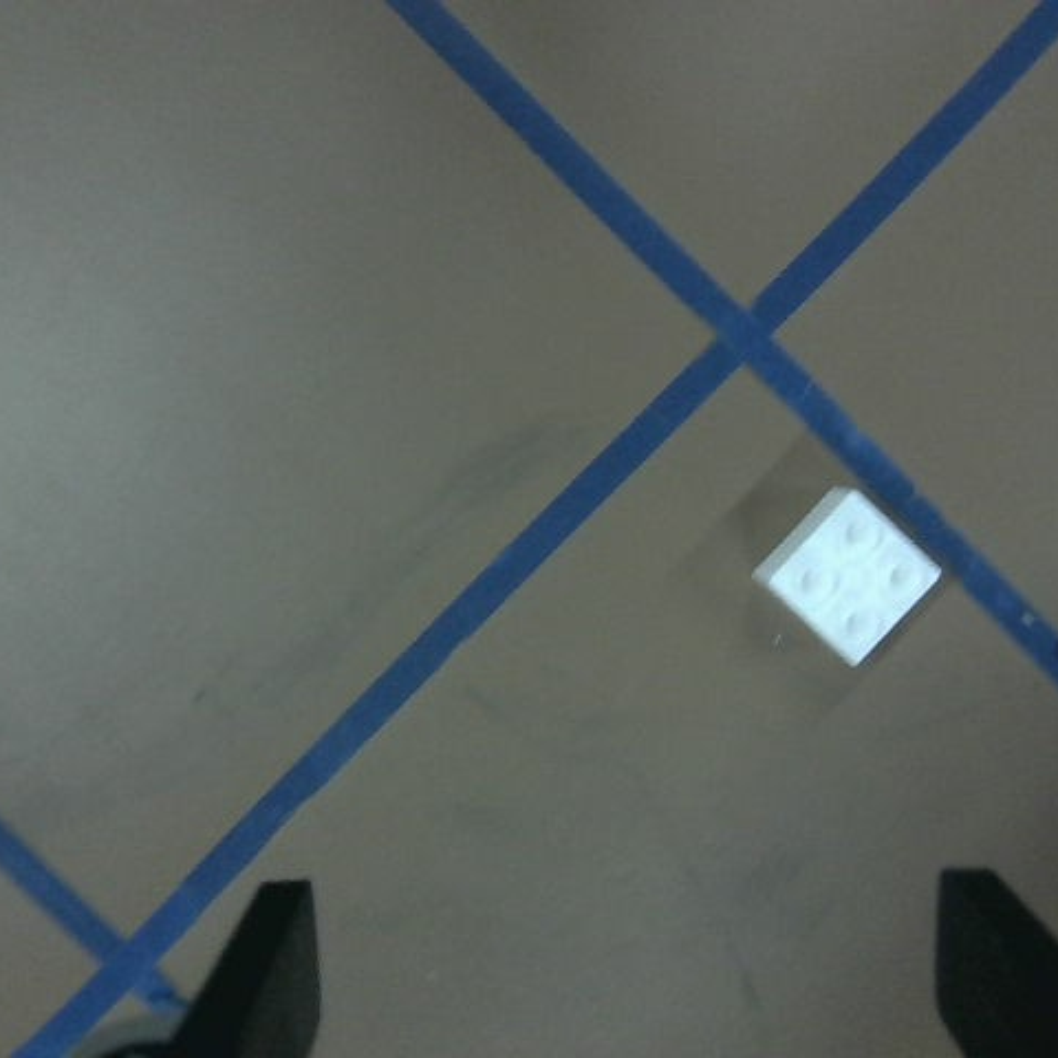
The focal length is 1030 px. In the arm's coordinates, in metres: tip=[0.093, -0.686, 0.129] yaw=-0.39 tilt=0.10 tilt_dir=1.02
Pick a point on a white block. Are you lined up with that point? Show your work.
White block: at (845, 571)
Going straight down, the gripper lands at: (582, 732)
Gap right in the picture ≈ 0.066 m
Gap up in the picture ≈ 0.044 m
Picture right, in the arm's axes = (cos(yaw), sin(yaw)) = (cos(-0.39), sin(-0.39)) = (0.925, -0.380)
Picture up, in the arm's axes = (-sin(yaw), cos(yaw)) = (0.380, 0.925)
Move = gap right · picture right + gap up · picture up = 0.066 · (0.925, -0.380) + 0.044 · (0.380, 0.925) = (0.078, 0.016) m
Target = tip + move = (0.093, -0.686) + (0.078, 0.016) = (0.171, -0.670) m
Length of the move = √(0.078² + 0.016²) = 0.080 m
Lined up (within 0.02 m)? 0.080 ≥ 0.02, so no
